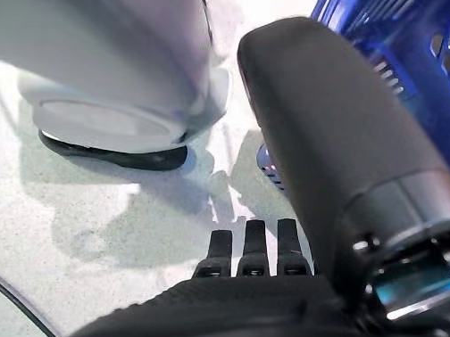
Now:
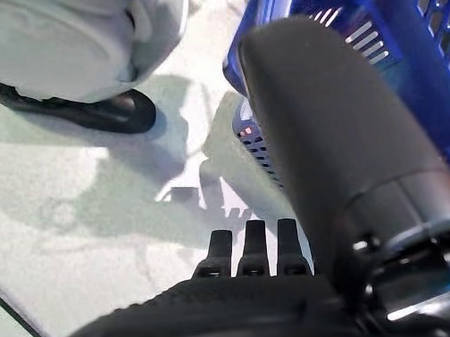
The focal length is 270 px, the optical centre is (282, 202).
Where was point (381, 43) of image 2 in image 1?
[396, 80]
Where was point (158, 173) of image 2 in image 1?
[188, 205]
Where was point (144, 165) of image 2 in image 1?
[176, 198]
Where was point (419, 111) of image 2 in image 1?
[436, 140]
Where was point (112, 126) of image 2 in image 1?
[148, 165]
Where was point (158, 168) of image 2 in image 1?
[188, 201]
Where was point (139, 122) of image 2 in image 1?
[172, 160]
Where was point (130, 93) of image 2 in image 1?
hidden
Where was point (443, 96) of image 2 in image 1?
out of view
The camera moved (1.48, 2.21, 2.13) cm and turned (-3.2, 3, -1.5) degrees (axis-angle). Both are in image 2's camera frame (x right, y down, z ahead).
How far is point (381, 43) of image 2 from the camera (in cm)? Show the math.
Same point in image 1: (396, 80)
Lens distortion: small
Without the rotation = (396, 80) rotated by (3.2, -3, 1.5) degrees = (386, 67)
Parallax in y = 67 - 43 = 24 px
Pixels from centre = 67 - 202 = -135 px
Depth = (focal length * move down - pixels from centre * move ahead) / parallax = (270 * 2.21 - (-135) * 2.13) / 24 = (596.7 - (-287.55)) / 24 = 884.25 / 24 = 36.8 cm
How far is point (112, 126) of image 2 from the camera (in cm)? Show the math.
Same point in image 1: (148, 165)
Lens distortion: small
Without the rotation = (148, 165) rotated by (3.2, -3, 1.5) degrees = (130, 144)
Parallax in x = 130 - 112 = 18 px
Pixels from centre = 130 - 282 = -152 px
Depth = (focal length * move right - pixels from centre * move ahead) / parallax = (270 * 1.48 - (-152) * 2.13) / 18 = (399.6 - (-323.76)) / 18 = 723.36 / 18 = 40.2 cm
